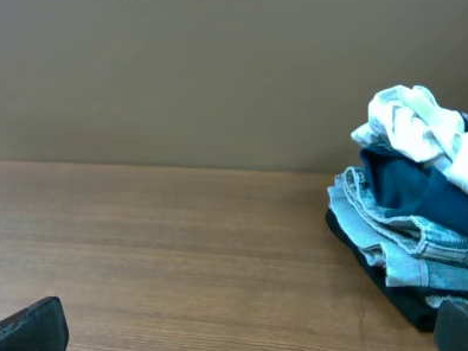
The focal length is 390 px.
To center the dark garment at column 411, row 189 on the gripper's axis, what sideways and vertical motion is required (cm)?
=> 14.7 cm right and 9.5 cm down
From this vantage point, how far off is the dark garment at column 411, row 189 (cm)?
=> 37.4 cm
